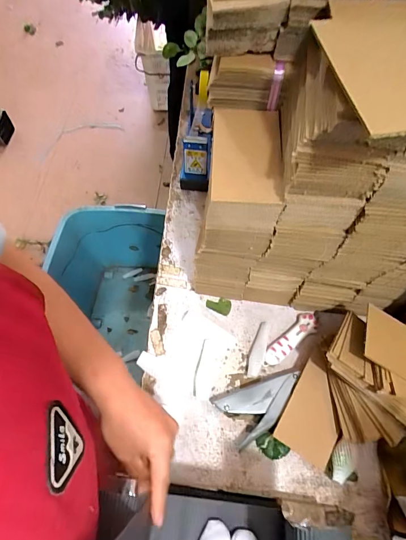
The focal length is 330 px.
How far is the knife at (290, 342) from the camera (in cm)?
52.7
